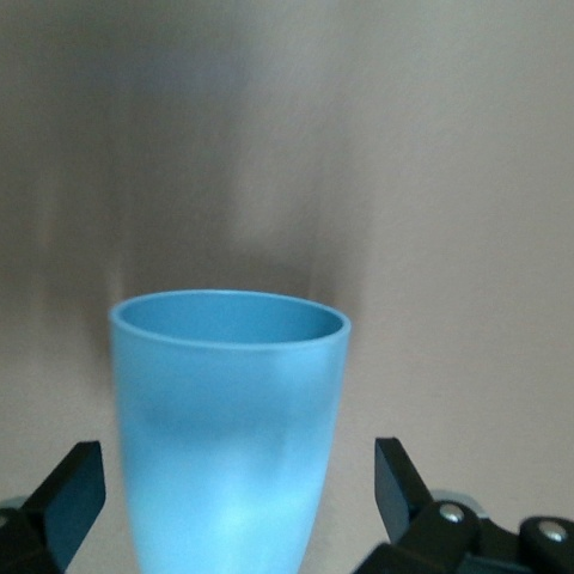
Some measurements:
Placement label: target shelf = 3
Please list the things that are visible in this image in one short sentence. The image shows a blue cup, two black gripper fingers with metal screws, and a plain greyish surface.
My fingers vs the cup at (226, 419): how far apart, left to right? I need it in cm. Left by 0.2 centimetres.
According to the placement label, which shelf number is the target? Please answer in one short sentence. The target shelf is number 3.
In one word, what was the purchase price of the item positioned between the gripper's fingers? Unknown
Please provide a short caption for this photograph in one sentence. A light blue cup stands between the black jaws of a gripper against a plain, pale background.
